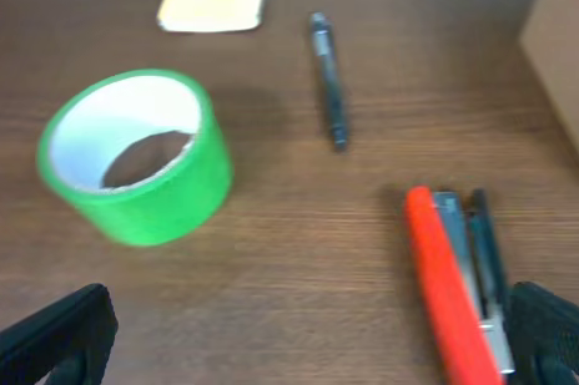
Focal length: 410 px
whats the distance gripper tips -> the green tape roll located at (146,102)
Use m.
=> 0.193m
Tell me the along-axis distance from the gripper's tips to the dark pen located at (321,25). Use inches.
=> 10.4in
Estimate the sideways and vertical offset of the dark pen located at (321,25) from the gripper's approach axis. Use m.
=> right: 0.005m / up: 0.028m
